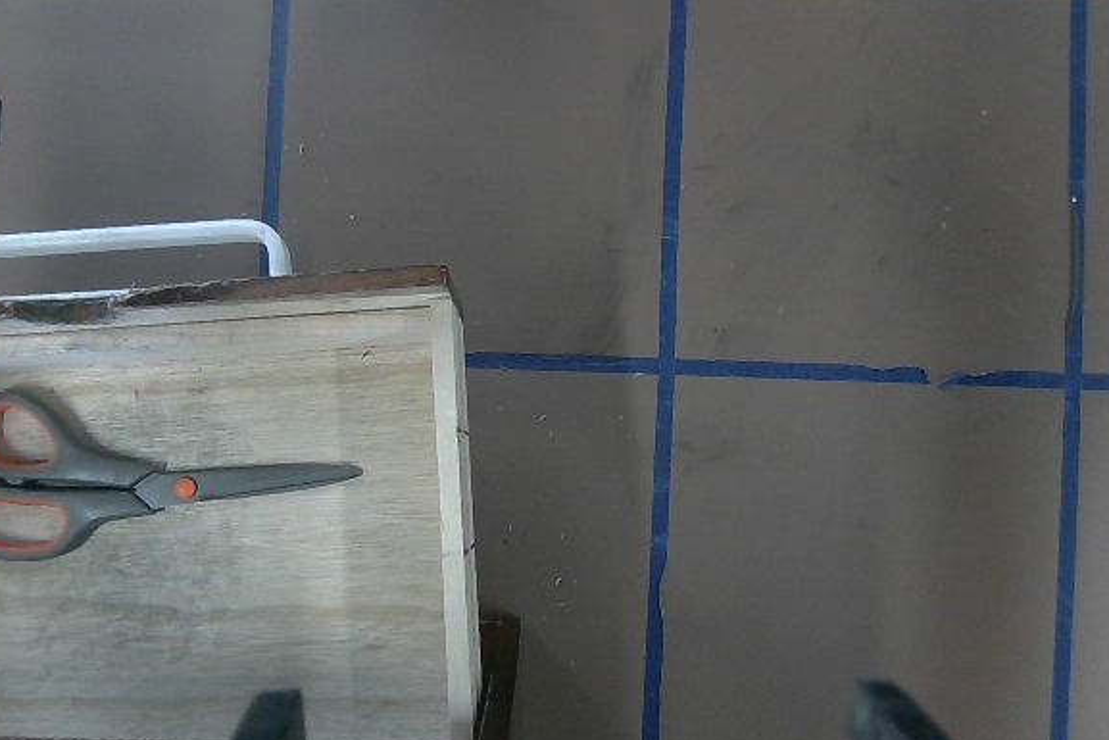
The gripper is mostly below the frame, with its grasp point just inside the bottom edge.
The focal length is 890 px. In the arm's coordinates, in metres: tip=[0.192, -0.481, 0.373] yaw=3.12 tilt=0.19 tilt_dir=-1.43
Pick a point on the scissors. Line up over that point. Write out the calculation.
Scissors: at (66, 487)
Where the gripper would land: (551, 532)
Offset right in the image ≈ -0.230 m
Offset up in the image ≈ 0.035 m
Image right, in the arm's axes = (cos(yaw), sin(yaw)) = (cos(3.12), sin(3.12)) = (-1.000, 0.022)
Image up, in the arm's axes = (-sin(yaw), cos(yaw)) = (-0.022, -1.000)
Move = offset right × image right + offset up × image up = -0.230 × (-1.000, 0.022) + 0.035 × (-0.022, -1.000) = (0.229, -0.040) m
New position = tip + move = (0.192, -0.481) + (0.229, -0.040) = (0.421, -0.521) m
Distance to move = √(0.229² + (-0.040)²) = 0.232 m
Lined up already (within 0.02 m)? 0.232 ≥ 0.02, so no
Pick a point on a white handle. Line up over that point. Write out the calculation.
White handle: at (223, 229)
Where the gripper would land: (551, 532)
Offset right in the image ≈ -0.144 m
Offset up in the image ≈ 0.150 m
Image right, in the arm's axes = (cos(yaw), sin(yaw)) = (cos(3.12), sin(3.12)) = (-1.000, 0.022)
Image up, in the arm's axes = (-sin(yaw), cos(yaw)) = (-0.022, -1.000)
Move = offset right × image right + offset up × image up = -0.144 × (-1.000, 0.022) + 0.150 × (-0.022, -1.000) = (0.141, -0.153) m
New position = tip + move = (0.192, -0.481) + (0.141, -0.153) = (0.333, -0.634) m
Distance to move = √(0.141² + (-0.153)²) = 0.208 m
Lined up already (within 0.02 m)? 0.208 ≥ 0.02, so no
